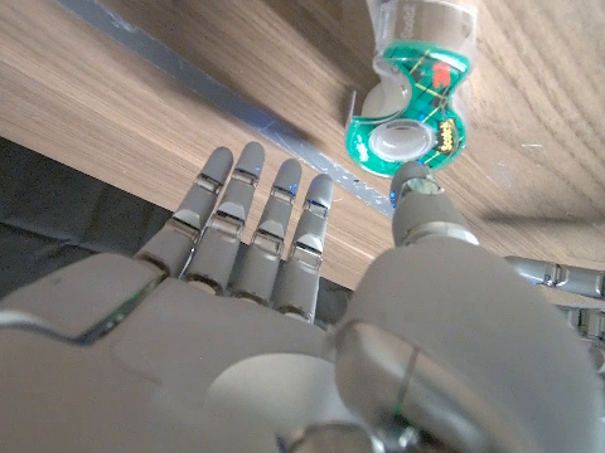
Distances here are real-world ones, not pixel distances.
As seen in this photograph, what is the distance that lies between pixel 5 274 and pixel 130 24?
1.138ft

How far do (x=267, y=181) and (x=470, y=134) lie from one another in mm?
153

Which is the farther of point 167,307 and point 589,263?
point 589,263

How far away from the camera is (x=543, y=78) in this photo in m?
0.13

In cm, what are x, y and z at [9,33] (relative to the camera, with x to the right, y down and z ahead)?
(-18.0, -11.0, 15.5)

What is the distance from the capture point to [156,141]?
0.762ft

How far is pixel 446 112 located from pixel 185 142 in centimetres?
18.6

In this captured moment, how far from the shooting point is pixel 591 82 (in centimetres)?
13.2

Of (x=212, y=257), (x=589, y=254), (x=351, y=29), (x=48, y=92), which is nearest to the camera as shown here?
(x=212, y=257)

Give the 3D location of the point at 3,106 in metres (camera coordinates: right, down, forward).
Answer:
(-0.273, -0.102, 0.227)

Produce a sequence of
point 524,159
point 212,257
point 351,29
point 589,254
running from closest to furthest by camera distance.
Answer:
point 212,257 → point 351,29 → point 524,159 → point 589,254

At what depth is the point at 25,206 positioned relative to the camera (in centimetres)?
31.9

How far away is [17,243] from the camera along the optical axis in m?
0.31

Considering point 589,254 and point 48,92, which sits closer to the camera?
point 48,92

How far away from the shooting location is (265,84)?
15.9 centimetres

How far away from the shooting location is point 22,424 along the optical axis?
3.9cm

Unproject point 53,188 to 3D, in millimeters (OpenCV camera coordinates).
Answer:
(-336, -48, 341)

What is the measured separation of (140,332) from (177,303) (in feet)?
0.04

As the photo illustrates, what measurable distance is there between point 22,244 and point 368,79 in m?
0.43

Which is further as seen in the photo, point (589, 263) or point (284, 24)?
point (589, 263)

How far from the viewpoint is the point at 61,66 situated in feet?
0.56

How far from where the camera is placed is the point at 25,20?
145 millimetres

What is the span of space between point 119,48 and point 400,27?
148 mm
